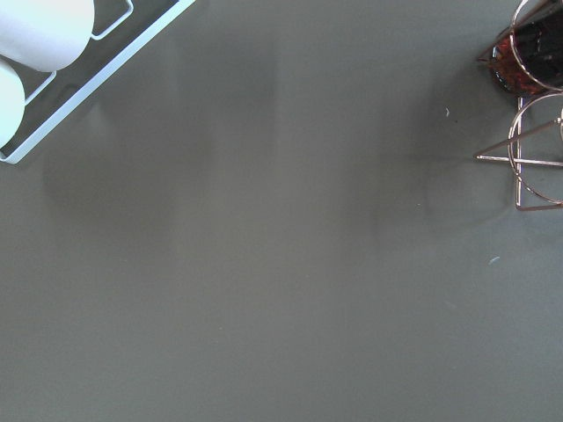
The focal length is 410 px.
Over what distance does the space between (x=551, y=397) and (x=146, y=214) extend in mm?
391

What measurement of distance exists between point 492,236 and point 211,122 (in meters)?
0.27

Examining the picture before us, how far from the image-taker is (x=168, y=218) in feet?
1.18

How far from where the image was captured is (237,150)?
1.195ft

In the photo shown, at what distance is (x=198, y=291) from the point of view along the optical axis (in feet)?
1.17

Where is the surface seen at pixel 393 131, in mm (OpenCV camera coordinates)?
(101, -74, 369)

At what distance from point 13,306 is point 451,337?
38.1cm

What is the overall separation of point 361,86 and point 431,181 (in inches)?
4.20

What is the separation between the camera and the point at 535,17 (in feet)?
0.97

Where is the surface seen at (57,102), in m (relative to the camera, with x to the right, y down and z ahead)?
(-0.198, -0.098, 0.361)

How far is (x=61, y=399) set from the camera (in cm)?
34.7

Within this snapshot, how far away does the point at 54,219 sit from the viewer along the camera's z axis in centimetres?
35.6

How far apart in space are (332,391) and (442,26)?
0.34 m

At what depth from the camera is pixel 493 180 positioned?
36.9 centimetres

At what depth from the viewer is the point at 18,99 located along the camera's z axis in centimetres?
27.2

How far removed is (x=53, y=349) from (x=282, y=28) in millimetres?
347

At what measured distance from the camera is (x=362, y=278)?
1.182 ft

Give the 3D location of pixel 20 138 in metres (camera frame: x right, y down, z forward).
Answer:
(-0.229, -0.066, 0.357)
